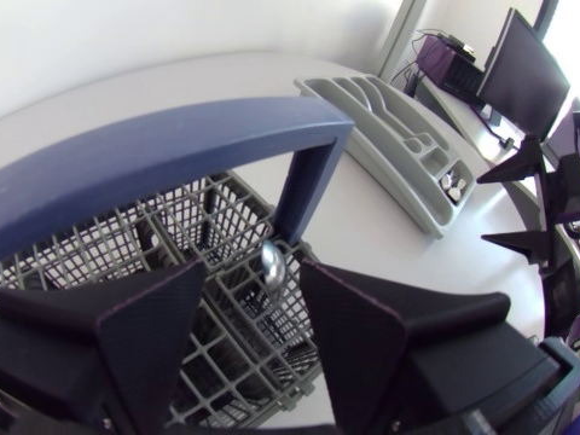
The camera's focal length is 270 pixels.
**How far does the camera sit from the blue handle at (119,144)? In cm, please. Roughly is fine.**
4

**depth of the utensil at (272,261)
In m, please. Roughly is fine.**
0.13

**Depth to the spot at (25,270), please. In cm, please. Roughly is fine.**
10

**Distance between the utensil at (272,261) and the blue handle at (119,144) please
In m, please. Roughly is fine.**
0.10

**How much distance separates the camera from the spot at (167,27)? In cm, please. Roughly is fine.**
42

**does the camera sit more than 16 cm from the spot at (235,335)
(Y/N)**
N

